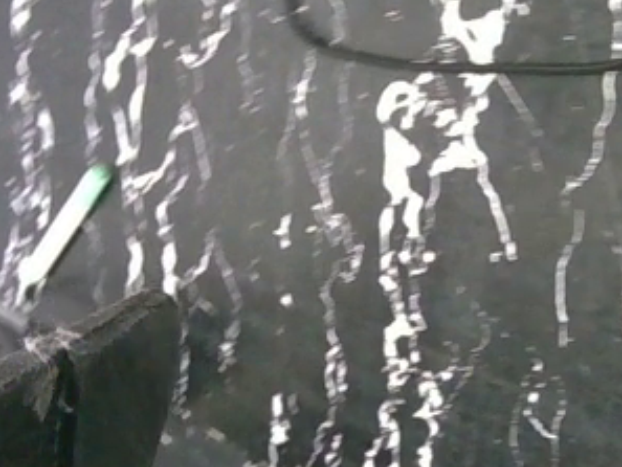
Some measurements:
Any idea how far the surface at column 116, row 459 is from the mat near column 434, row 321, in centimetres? 27.0 cm
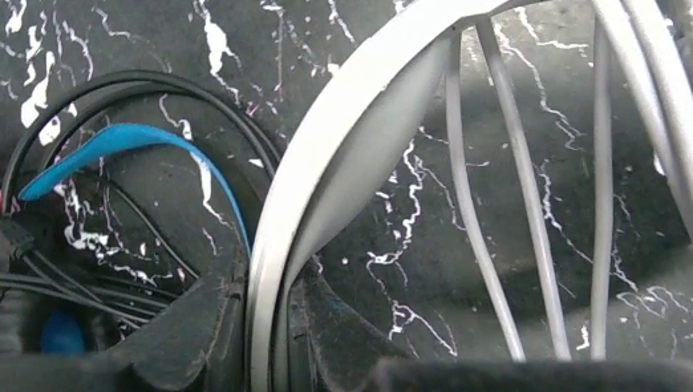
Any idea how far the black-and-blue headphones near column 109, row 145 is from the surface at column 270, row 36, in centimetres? 10.4 cm
